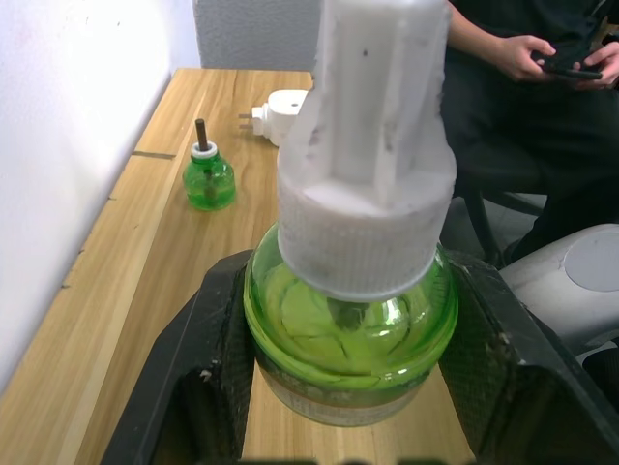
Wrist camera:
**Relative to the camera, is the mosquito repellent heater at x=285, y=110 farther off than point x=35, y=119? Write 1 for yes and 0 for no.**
1

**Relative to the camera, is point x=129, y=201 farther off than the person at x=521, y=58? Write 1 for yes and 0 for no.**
0

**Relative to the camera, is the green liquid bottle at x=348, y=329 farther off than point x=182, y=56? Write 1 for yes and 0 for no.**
0

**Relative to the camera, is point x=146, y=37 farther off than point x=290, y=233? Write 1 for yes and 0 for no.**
1

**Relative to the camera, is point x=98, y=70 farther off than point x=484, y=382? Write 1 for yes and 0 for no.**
1

